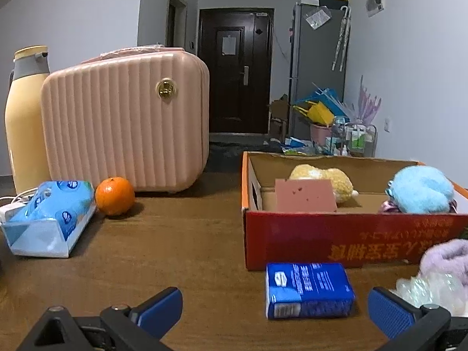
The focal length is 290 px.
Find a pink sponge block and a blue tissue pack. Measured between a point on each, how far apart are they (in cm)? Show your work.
Pink sponge block: pixel (305, 195), depth: about 34.1 cm
Blue tissue pack: pixel (309, 289), depth: about 24.2 cm
Difference in the image plane: about 8.7 cm
Depth difference = 34.1 - 24.2 = 9.9 cm
Straight-line distance = sqrt(difference in the image plane^2 + depth difference^2) = sqrt(8.7^2 + 9.9^2) = 13.2 cm
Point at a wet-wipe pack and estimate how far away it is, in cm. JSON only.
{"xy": [49, 216], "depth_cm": 26.8}
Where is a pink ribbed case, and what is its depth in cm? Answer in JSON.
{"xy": [125, 124], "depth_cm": 39.6}
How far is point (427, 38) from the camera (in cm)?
114.6
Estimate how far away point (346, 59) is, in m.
2.607
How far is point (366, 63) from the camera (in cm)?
207.5
